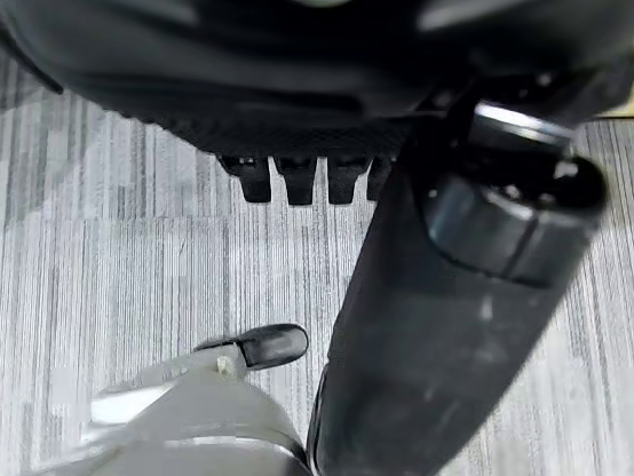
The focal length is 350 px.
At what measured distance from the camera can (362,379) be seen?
6.9 cm

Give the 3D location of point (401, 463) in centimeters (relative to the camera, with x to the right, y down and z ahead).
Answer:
(1.9, 5.0, 7.4)

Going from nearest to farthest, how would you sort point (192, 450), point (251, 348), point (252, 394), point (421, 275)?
1. point (421, 275)
2. point (192, 450)
3. point (252, 394)
4. point (251, 348)

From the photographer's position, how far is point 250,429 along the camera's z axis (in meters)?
0.114

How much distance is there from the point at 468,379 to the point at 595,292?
764mm

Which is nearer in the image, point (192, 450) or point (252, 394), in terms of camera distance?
point (192, 450)

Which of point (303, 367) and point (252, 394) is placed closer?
point (252, 394)

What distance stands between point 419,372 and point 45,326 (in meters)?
0.737

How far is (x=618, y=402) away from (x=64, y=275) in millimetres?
1013

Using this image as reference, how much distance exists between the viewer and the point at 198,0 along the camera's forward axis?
4.1cm

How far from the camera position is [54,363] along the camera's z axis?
0.594 m

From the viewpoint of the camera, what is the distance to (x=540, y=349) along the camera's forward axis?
0.616 meters

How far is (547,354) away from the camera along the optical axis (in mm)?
614

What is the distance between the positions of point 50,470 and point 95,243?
0.629 meters

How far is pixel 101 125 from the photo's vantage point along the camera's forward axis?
2.178 feet

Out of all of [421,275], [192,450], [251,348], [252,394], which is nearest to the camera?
[421,275]

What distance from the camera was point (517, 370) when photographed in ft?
0.199

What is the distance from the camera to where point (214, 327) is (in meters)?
0.609

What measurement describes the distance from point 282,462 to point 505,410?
642mm

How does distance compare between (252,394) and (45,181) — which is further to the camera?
(45,181)

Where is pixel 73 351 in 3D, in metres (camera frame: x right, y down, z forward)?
(-0.413, 0.194, 0.598)

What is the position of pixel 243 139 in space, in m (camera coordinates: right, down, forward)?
(-0.014, -0.019, 0.070)

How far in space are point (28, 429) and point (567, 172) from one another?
80.8 centimetres
